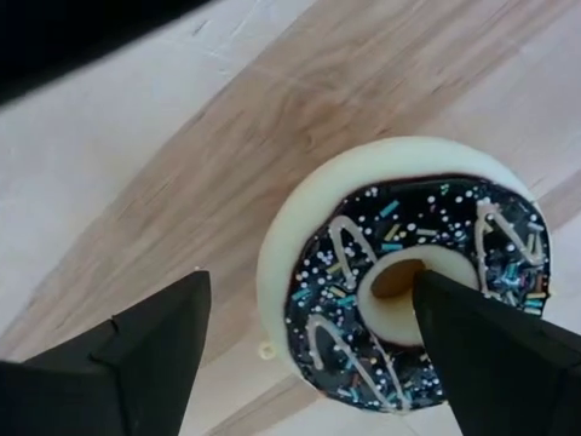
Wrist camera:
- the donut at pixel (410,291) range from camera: 10.9cm
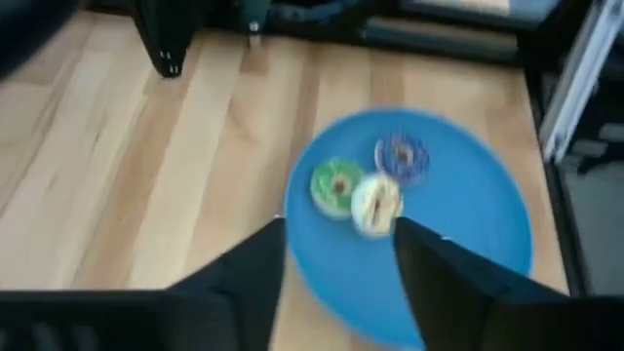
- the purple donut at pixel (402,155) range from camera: 27.0cm
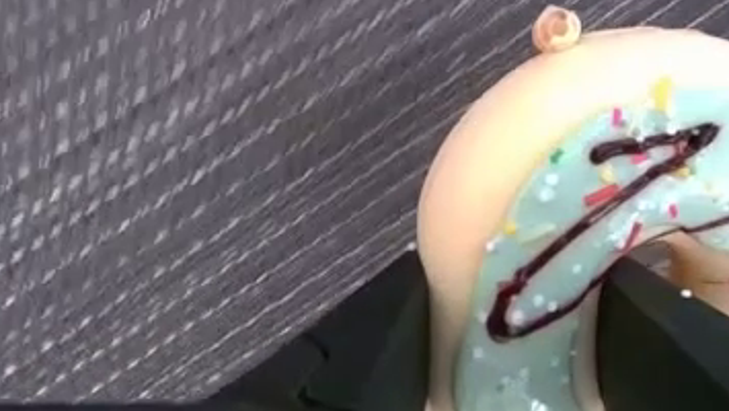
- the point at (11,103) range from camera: 15.8cm
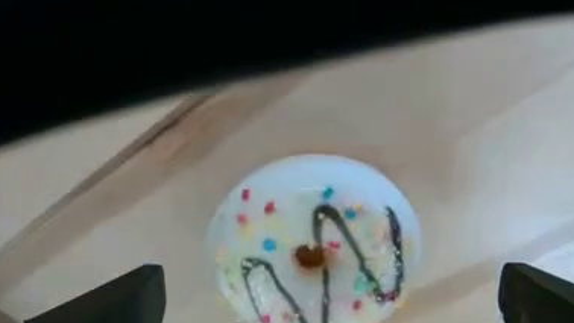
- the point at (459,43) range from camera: 10.2cm
